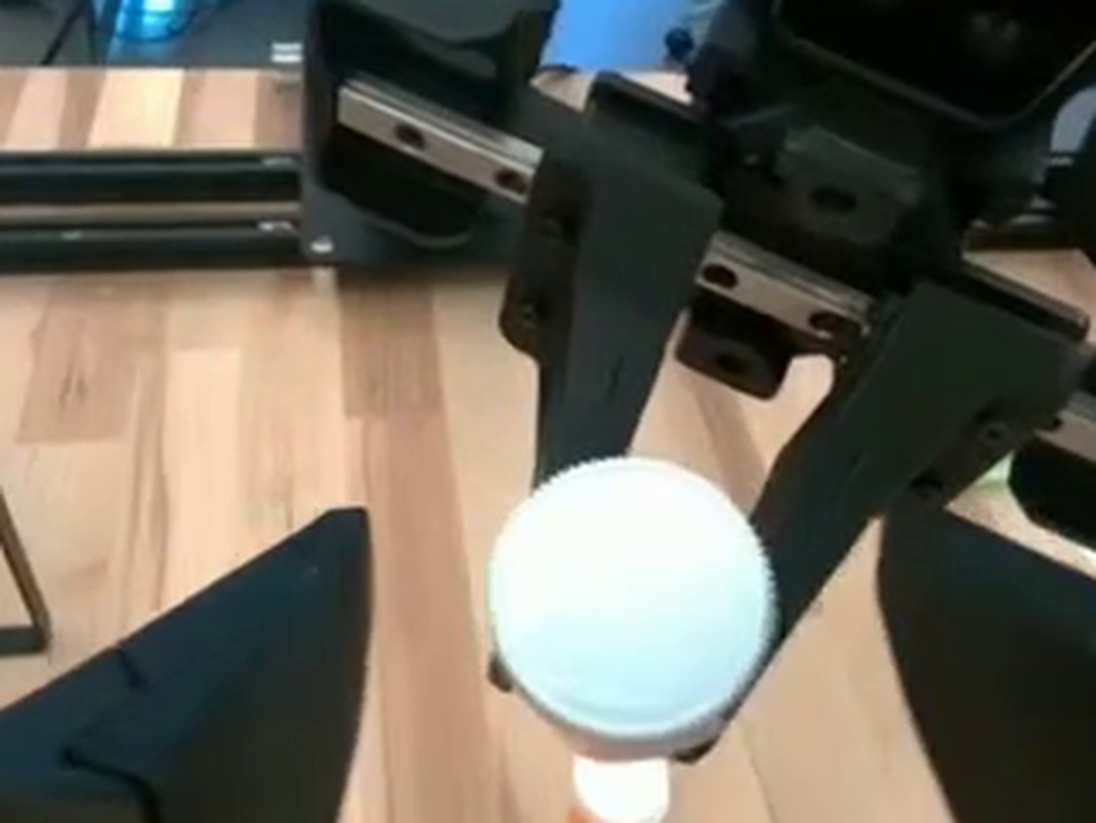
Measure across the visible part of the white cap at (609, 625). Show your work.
Physical span ≈ 2.6 cm
Edges: (538, 713), (720, 491)
Span in pixels = √((720 − 538)² + (713 − 491)²) = 287 px
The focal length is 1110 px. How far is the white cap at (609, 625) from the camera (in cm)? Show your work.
Depth = focal length × physical span / span in pixels = 1110 × 2.6 / 287 = 10.1 cm
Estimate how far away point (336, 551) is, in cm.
9.2
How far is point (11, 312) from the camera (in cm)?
49.8
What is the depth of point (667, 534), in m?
0.102
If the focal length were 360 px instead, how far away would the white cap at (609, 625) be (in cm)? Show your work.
Depth = focal length × physical span / span in pixels = 360 × 2.6 / 287 = 3.3 cm
